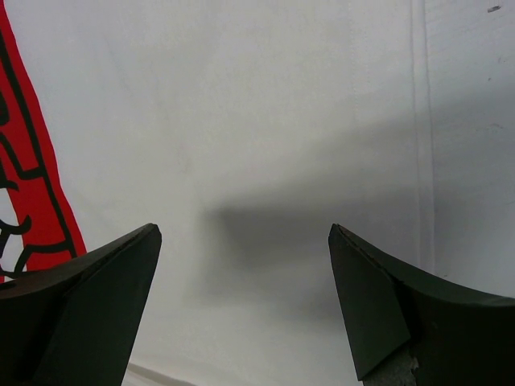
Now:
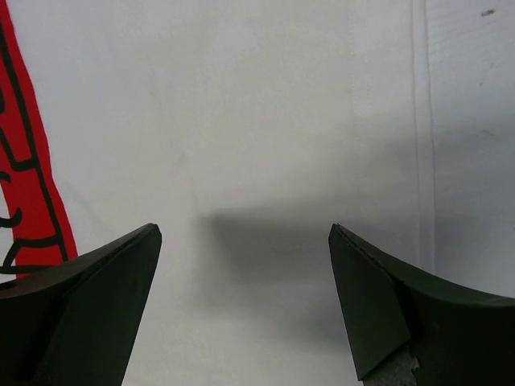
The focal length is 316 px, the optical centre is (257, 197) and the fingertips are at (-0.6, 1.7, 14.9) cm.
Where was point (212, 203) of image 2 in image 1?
[216, 198]
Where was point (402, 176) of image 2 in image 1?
[402, 168]
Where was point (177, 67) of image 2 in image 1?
[181, 76]
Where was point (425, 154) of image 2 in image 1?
[424, 149]
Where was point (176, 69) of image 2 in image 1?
[180, 78]
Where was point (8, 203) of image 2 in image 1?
[16, 210]
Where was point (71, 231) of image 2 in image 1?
[80, 236]
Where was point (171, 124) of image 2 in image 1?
[176, 129]
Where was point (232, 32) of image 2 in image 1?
[234, 42]
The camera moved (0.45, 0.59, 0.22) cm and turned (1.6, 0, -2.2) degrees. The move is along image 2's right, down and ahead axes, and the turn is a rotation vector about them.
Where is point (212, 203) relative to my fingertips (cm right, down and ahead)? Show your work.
In image 1: (216, 198)
Lens distortion: small
Corrected for the turn = (216, 198) rotated by (-1.6, 0, 2.2) degrees = (216, 205)
Disparity in x = 216 - 212 = 4 px, too small to triangulate
Depth by eye: about 18.3 cm
Right of the camera = (x - centre x) * depth / focal length = (212 - 257) * 18.3 / 316 = -2.6 cm
Down from the camera = (y - centre y) * depth / focal length = (203 - 197) * 18.3 / 316 = 0.3 cm
From the fingertips = (right, down, depth) - fingertips = (-2.6, 0.3, 18.3) - (-0.6, 1.7, 14.9) = (-2.0, -1.4, 3.4) cm
Between the fingers? no
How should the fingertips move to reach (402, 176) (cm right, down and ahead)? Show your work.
In image 1: (402, 168)
Lens distortion: small
Corrected for the turn = (402, 168) rotated by (-1.6, 0, 2.2) degrees = (403, 182)
Disparity in y = 182 - 176 = 6 px, too small to triangulate
Depth by eye: about 14.9 cm
Right of the camera = (x - centre x) * depth / focal length = (402 - 257) * 14.9 / 316 = 6.8 cm
Down from the camera = (y - centre y) * depth / focal length = (176 - 197) * 14.9 / 316 = -1.0 cm
From the fingertips = (right, down, depth) - fingertips = (6.8, -1.0, 14.9) - (-0.6, 1.7, 14.9) = (7.4, -2.7, 0.0) cm
Between the fingers? no
